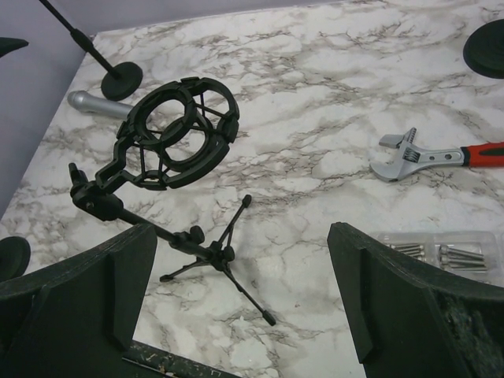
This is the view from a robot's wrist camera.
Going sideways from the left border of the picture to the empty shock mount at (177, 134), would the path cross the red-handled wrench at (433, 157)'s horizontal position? no
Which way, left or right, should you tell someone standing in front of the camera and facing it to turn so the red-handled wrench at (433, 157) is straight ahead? left
